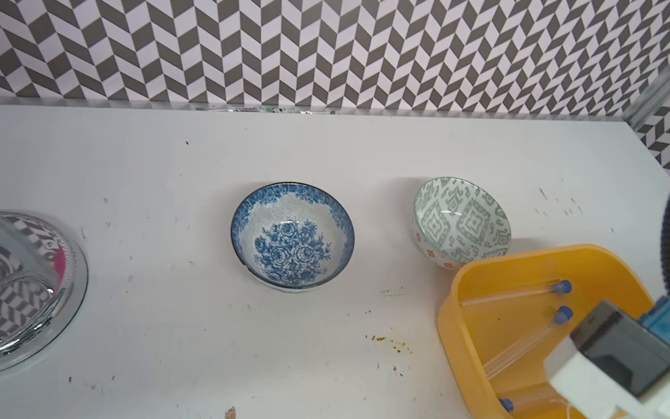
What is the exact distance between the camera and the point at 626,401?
14.4cm

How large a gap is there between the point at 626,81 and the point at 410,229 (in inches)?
22.68

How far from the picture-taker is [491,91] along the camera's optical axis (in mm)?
640

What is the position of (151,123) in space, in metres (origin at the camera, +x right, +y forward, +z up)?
(-0.238, 0.469, 0.101)

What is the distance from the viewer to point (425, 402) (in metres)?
0.323

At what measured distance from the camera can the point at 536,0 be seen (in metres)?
0.545

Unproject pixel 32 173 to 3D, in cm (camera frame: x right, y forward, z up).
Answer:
(-33.7, 39.3, 3.4)

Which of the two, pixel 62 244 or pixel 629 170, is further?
pixel 629 170

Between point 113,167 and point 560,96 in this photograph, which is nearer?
point 113,167

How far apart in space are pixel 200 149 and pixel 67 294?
0.709 feet

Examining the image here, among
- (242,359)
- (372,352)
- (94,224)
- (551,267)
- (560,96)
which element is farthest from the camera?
(560,96)

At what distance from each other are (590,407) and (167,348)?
316 millimetres

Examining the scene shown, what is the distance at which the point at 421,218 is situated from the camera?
0.431 meters

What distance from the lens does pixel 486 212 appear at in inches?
17.08

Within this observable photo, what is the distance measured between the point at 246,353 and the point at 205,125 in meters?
0.298

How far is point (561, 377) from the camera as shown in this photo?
0.155 m

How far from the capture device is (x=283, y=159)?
18.69 inches

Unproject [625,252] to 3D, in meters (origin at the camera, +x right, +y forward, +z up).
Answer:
(0.424, 0.508, -0.060)

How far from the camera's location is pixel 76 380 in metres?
0.280

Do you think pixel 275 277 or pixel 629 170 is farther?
pixel 629 170

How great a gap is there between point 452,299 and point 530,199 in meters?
0.284

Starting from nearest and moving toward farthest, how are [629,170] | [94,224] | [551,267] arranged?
[94,224], [551,267], [629,170]

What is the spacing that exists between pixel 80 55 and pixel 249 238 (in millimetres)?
304
